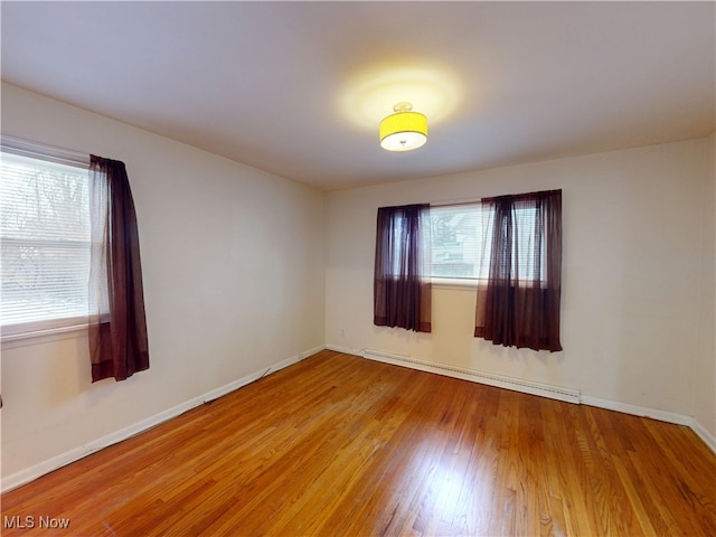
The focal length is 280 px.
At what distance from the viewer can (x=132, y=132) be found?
2.15 meters

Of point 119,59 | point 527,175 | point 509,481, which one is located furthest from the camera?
point 527,175

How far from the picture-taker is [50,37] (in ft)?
4.19

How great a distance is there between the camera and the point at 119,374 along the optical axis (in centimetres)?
198

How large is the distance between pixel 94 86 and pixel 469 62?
2156mm

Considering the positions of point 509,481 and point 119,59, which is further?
point 509,481

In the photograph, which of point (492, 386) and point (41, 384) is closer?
point (41, 384)

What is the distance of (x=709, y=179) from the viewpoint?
2205mm

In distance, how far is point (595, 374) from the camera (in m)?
2.66

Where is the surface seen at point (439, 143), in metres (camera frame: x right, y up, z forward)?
(0.71, 1.09, 2.44)

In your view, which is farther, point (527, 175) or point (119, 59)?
point (527, 175)

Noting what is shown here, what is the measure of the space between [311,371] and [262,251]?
1.58 meters

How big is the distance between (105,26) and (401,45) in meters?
1.31

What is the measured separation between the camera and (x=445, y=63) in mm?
1435

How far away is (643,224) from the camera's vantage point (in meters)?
2.46

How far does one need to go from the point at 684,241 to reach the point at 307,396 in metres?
3.63

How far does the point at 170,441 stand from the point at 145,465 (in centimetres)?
26

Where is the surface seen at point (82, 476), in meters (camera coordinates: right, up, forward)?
(-1.75, -1.32, 1.76)

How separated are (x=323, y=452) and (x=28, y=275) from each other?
2230 mm

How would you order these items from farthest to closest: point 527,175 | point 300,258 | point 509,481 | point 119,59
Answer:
point 300,258 > point 527,175 > point 509,481 > point 119,59

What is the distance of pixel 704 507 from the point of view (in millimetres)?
1555

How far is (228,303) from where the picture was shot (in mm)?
2912

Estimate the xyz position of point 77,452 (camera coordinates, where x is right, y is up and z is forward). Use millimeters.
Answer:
(-1927, -1265, 1909)
